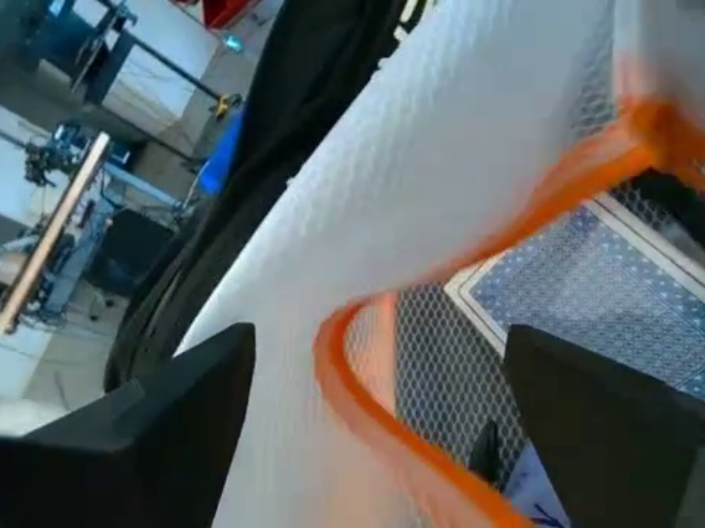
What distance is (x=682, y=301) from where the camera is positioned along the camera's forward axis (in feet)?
0.573

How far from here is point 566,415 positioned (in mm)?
78

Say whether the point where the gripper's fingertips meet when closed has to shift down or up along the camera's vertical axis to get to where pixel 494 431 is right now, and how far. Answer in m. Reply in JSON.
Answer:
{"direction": "down", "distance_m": 0.051}

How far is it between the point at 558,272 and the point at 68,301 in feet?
11.015

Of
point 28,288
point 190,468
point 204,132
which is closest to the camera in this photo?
point 190,468

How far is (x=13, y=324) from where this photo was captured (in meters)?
2.526

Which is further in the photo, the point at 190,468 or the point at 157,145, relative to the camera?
the point at 157,145

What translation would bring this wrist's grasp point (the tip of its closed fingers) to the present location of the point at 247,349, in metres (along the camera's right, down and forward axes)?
(-0.027, -0.002, -0.008)

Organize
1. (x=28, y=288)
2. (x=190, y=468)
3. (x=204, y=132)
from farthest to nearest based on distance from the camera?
(x=204, y=132)
(x=28, y=288)
(x=190, y=468)

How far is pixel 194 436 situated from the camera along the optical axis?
7.1 centimetres

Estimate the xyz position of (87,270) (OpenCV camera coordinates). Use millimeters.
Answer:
(-1577, 39, 2731)

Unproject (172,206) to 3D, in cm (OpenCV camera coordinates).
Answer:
(-124.4, -40.0, 321.6)

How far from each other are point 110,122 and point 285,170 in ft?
11.952

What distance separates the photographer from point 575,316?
0.198 metres

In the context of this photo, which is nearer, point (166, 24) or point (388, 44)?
point (388, 44)

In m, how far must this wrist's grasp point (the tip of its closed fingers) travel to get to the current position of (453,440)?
0.127

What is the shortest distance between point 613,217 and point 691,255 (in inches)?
1.23

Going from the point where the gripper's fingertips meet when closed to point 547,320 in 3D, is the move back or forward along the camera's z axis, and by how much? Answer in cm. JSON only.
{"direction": "forward", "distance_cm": 9.5}

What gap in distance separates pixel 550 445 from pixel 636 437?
2.1 cm

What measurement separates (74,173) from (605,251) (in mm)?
3093

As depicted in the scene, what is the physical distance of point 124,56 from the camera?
305.9 centimetres

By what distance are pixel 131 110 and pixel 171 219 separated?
101.3cm

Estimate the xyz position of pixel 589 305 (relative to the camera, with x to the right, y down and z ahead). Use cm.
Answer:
(9.5, 1.7, 19.5)

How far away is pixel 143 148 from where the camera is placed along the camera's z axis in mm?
3562

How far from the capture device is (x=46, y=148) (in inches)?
114.36

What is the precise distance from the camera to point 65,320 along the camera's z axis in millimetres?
2979
